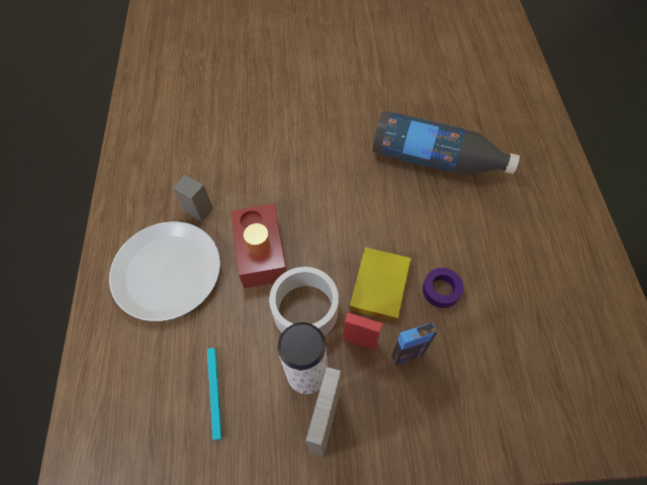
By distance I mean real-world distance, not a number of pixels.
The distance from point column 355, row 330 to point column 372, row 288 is 0.087 m.
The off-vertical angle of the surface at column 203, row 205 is 0°.
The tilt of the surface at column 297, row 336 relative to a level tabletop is 0°.
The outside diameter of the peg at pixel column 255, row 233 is 0.032 m.
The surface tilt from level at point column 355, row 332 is 90°.
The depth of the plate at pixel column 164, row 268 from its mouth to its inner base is 0.012 m.
